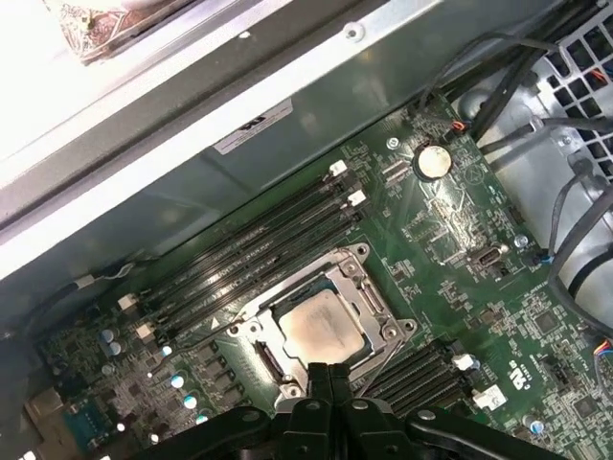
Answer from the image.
Judging from the image, how far is the spot at pixel (581, 418) from the cpu at (321, 329)? No need to be exact.
approx. 17 centimeters
Find the depth of the cpu at (321, 329). No need to be exact.
approx. 23 centimeters
Depth ordering question: the spot at pixel (486, 145) in front of the spot at pixel (125, 251) relative to the camera? Yes or no?
no
